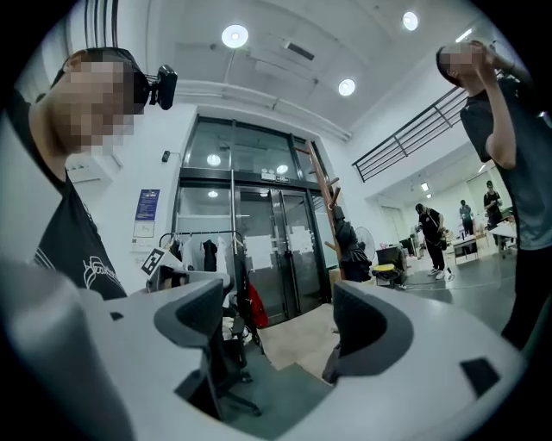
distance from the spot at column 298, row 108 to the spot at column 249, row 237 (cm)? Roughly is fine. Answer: about 350 centimeters
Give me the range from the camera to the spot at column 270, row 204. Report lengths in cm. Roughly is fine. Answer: about 241 centimeters
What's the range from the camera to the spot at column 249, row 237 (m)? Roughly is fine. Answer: about 2.05 meters
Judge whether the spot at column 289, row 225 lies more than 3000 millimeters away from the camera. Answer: no
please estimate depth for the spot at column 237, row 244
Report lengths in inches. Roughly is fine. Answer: about 73 inches
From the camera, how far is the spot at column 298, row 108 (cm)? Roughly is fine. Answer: about 286 centimeters
